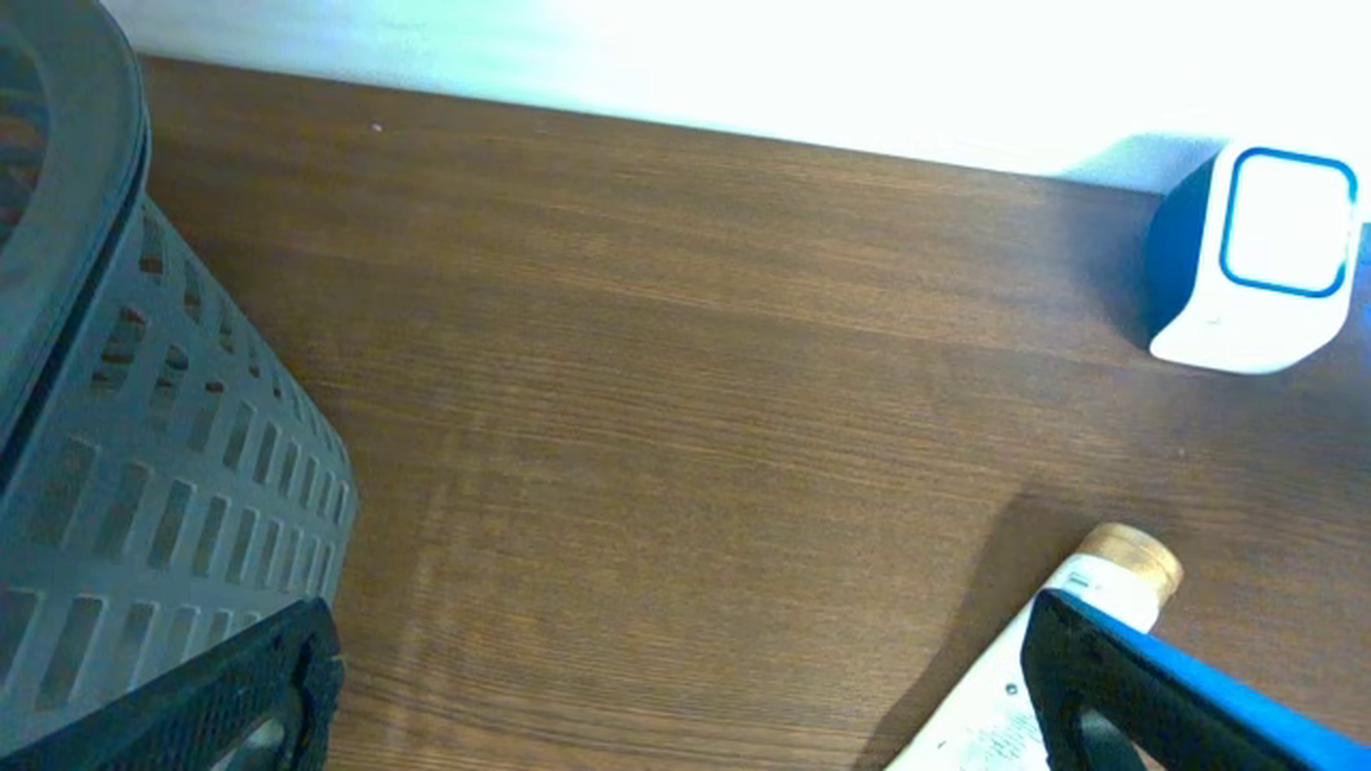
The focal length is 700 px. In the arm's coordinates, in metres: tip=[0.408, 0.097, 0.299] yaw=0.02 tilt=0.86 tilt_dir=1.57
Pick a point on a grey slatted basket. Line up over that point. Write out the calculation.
Grey slatted basket: pixel (178, 489)
Where the gripper would land: (664, 671)
Offset right in the picture ≈ -0.159 m
Offset up in the picture ≈ 0.049 m
Picture right, in the arm's axes = (cos(yaw), sin(yaw)) = (cos(0.02), sin(0.02)) = (1.000, 0.020)
Picture up, in the arm's axes = (-sin(yaw), cos(yaw)) = (-0.020, 1.000)
Move = offset right * picture right + offset up * picture up = -0.159 * (1.000, 0.020) + 0.049 * (-0.020, 1.000) = (-0.160, 0.046) m
Target = tip + move = (0.408, 0.097) + (-0.160, 0.046) = (0.248, 0.143) m
Length of the move = sqrt((-0.160)^2 + 0.046^2) = 0.166 m
Lined up already (within 0.02 m)? 0.166 >= 0.02, so no
